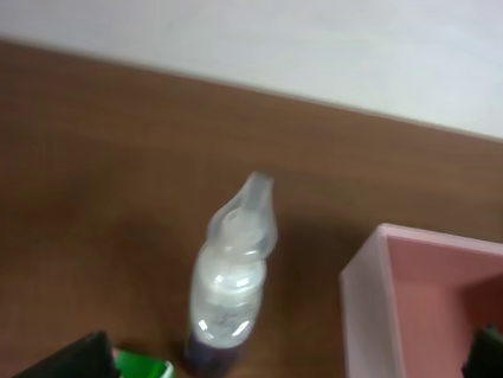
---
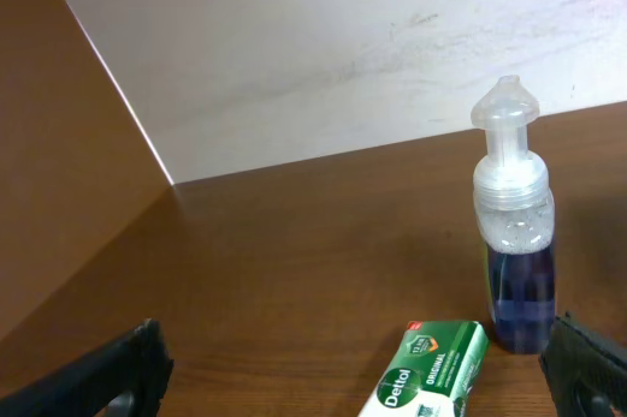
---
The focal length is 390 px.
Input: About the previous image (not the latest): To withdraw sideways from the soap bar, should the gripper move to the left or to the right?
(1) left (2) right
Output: (2) right
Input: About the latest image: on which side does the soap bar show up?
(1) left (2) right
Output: (2) right
